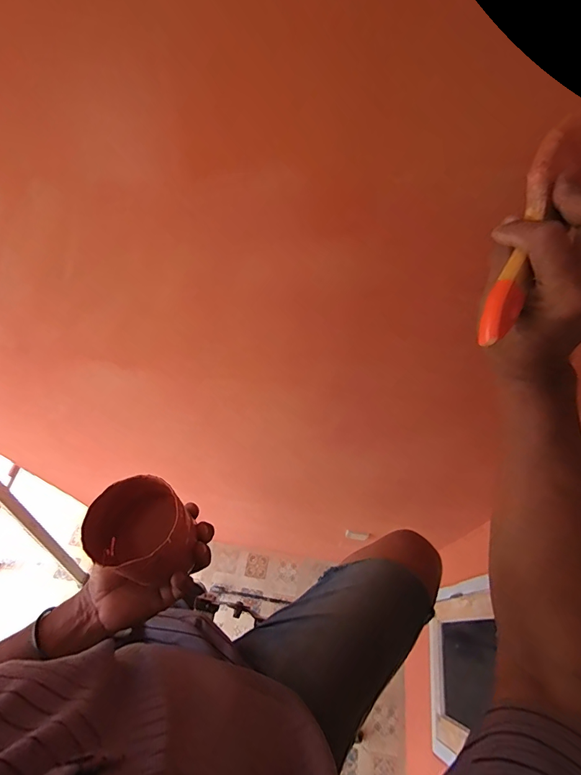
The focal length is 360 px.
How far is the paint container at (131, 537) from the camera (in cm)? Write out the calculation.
Edges: (81, 530), (195, 530)
Actual span parallel to the image plane ≈ 12.0 cm
Span in pixels = 195 - 81 = 114 px
Depth = focal length · actual span / span in pixels = 360 · 12.0 / 114 = 37.9 cm
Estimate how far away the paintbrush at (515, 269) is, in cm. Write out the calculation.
Edges: (561, 124), (487, 347)
Actual span parallel to the image plane ≈ 16.5 cm
Span in pixels = √((561 - 487)² + (347 - 124)²) = 235 px
Depth = focal length · actual span / span in pixels = 360 · 16.5 / 235 = 25.3 cm
